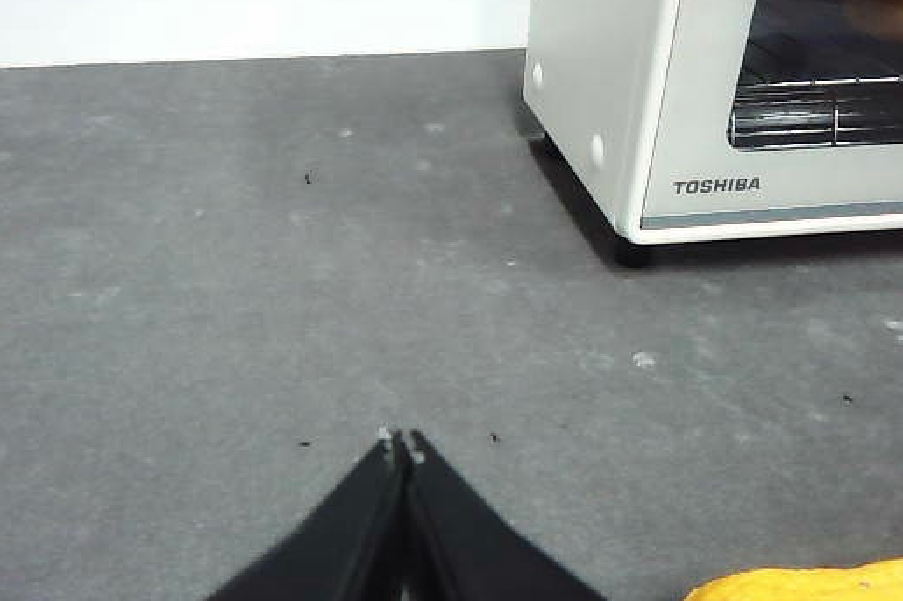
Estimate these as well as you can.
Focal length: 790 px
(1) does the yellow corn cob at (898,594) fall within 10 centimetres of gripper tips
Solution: No
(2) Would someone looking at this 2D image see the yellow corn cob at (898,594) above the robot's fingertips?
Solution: No
